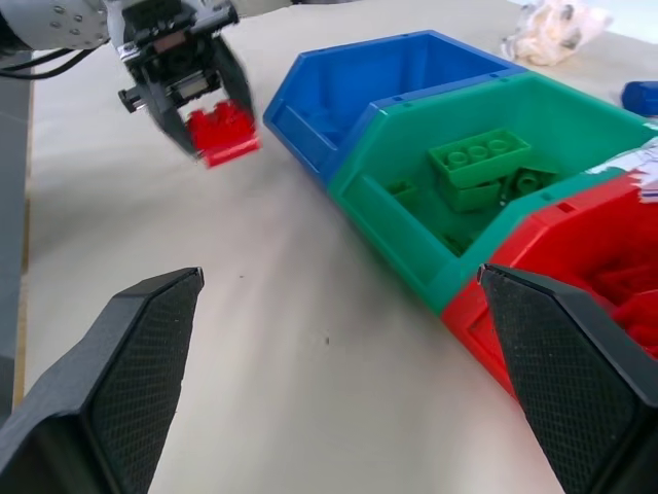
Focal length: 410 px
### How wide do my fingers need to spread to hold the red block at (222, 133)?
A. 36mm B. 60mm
A

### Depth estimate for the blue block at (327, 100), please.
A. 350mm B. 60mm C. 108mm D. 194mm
A

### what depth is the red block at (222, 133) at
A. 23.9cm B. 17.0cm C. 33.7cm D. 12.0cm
A

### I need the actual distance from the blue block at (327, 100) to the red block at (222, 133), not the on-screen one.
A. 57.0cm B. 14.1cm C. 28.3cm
B

